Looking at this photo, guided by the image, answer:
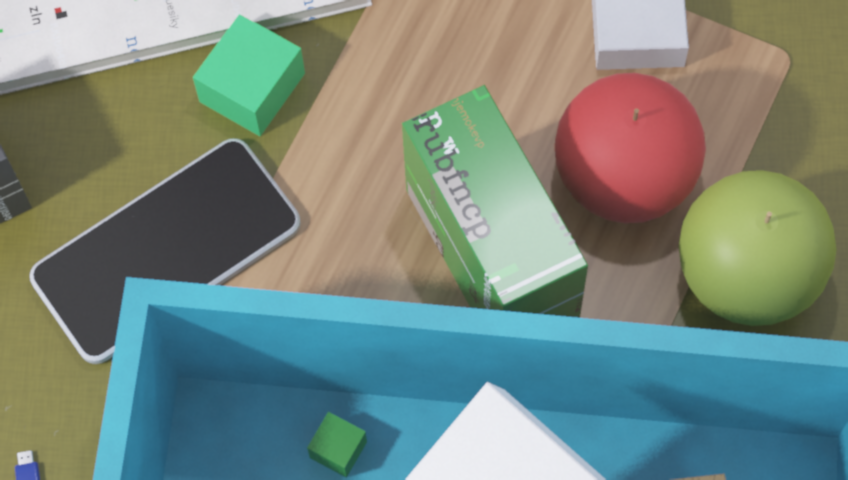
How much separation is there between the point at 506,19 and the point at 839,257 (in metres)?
0.23

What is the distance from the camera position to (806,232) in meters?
1.07

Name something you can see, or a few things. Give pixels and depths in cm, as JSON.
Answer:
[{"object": "block", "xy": [337, 444], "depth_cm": 108.4}, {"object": "plug", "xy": [26, 467], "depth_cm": 110.3}]

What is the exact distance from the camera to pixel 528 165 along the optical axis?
3.497 ft

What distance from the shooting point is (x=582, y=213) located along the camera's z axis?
115.4 cm

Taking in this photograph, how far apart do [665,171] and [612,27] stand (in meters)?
0.11

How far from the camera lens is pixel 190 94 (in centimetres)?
118.8

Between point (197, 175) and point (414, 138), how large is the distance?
15.0 cm

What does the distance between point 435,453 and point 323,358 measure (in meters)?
0.12

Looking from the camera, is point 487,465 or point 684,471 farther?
point 684,471

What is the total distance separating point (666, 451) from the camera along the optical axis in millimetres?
1100

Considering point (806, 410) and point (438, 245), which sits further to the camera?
point (438, 245)

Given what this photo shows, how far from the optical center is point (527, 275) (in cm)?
104.4

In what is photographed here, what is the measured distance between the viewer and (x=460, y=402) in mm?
1111

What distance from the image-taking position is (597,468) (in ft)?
3.60

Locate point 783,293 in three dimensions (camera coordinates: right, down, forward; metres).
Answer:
(0.186, 0.028, 1.071)

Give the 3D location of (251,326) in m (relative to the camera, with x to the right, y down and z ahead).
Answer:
(-0.086, 0.043, 1.027)

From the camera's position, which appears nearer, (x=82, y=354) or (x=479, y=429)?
(x=479, y=429)
